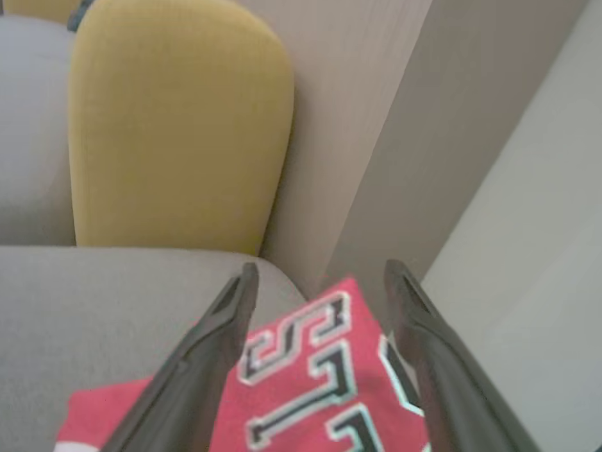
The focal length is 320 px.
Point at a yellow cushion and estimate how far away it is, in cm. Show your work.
Position in the image: (175, 117)
Edge pixels: (68, 122), (292, 122)
Size in pixels = 292 − 68 = 224 px
Actual size ≈ 29.9 cm
Depth = focal length × actual size / size in pixels = 320 × 29.9 / 224 = 42.7 cm
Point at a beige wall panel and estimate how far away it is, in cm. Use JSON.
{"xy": [393, 117], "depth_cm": 35.9}
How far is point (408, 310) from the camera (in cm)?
8.6
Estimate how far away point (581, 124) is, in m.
0.398
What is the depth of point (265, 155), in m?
0.497
